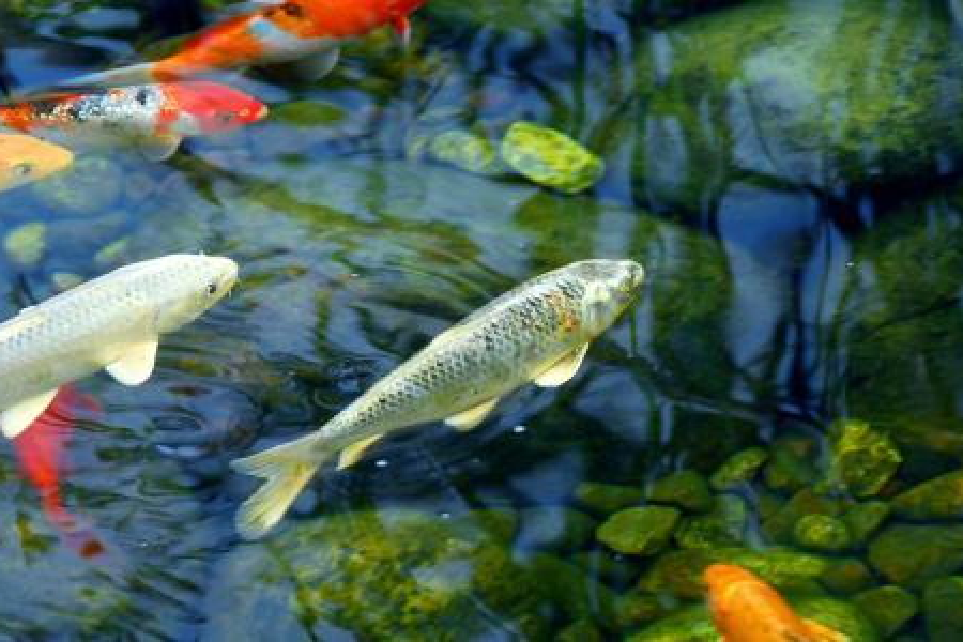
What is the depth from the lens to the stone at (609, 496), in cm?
426.6
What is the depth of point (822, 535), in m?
4.293
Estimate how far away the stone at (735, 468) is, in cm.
440.6
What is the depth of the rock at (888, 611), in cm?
406.6
